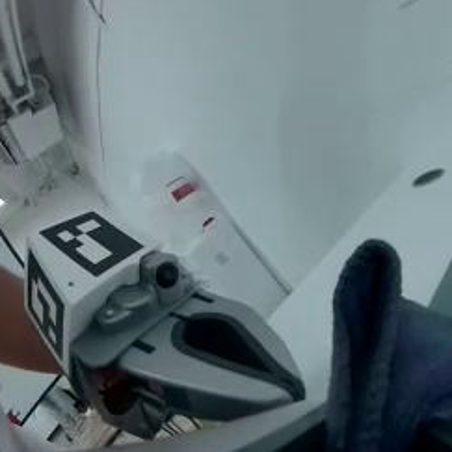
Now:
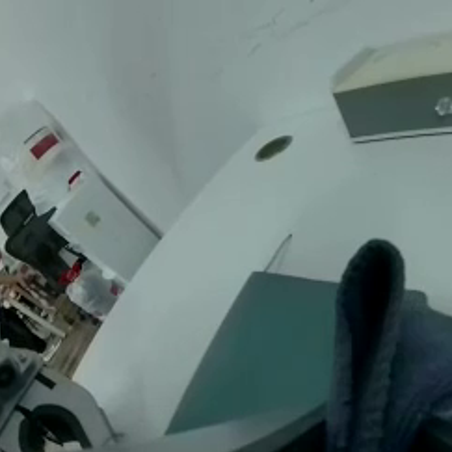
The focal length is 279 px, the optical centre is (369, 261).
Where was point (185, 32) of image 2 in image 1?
[343, 89]
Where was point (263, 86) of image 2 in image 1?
[411, 132]
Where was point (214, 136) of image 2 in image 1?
[359, 179]
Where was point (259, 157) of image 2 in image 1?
[416, 184]
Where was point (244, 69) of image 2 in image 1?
[395, 119]
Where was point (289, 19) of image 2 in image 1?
[437, 75]
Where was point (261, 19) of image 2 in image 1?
[413, 77]
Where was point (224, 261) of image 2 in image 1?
[419, 245]
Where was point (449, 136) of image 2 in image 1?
out of view
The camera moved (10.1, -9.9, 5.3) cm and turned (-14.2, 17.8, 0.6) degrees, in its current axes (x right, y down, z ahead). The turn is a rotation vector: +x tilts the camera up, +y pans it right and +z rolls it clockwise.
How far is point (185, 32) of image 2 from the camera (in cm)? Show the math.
Same point in image 1: (343, 89)
Lens distortion: too large to triangulate
Depth by eye ≈ 33.9 cm
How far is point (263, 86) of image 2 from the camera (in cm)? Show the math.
Same point in image 1: (411, 132)
Lens distortion: too large to triangulate
Depth by eye ≈ 40.3 cm
